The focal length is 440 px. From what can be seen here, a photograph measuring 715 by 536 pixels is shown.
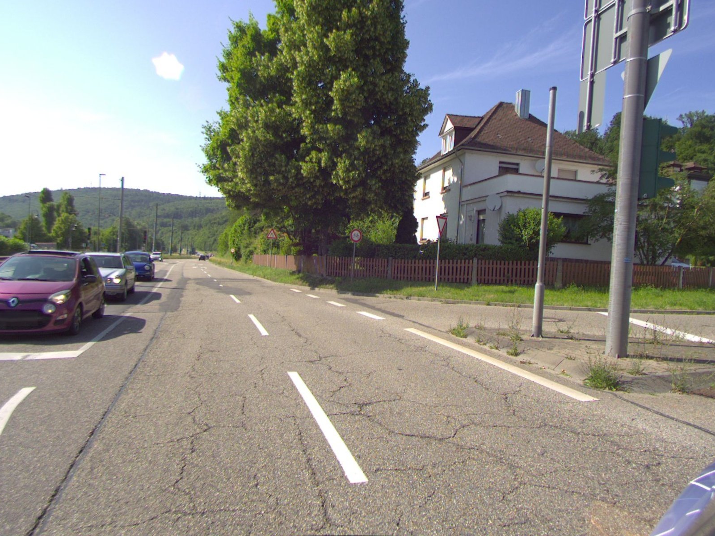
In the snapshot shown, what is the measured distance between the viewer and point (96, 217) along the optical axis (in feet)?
143

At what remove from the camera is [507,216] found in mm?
18790

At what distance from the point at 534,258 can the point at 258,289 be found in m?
11.9

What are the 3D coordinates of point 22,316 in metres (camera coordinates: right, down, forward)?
(-5.53, 0.78, 7.22)

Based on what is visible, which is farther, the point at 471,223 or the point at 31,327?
the point at 471,223

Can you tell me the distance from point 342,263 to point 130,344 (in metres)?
14.2

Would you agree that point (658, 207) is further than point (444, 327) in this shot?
Yes

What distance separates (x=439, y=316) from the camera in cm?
1169

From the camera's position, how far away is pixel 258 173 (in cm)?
1863

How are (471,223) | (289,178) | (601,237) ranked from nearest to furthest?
1. (289,178)
2. (601,237)
3. (471,223)

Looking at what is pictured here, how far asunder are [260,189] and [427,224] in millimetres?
16657

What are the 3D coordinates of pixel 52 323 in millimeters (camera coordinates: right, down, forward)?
(-5177, 910, 7421)

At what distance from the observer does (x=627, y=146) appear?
6519 millimetres

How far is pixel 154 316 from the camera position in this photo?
10541 mm

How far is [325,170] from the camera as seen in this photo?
20.2m

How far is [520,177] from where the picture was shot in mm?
21913

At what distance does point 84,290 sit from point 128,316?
2081 mm

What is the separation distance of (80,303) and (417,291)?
37.0ft

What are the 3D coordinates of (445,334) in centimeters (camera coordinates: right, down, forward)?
(173, 125, 877)

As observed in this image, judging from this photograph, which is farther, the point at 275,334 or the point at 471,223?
the point at 471,223

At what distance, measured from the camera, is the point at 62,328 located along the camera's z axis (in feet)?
24.9

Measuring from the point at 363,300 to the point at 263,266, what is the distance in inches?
852

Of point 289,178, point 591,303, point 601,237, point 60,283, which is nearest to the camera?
point 60,283
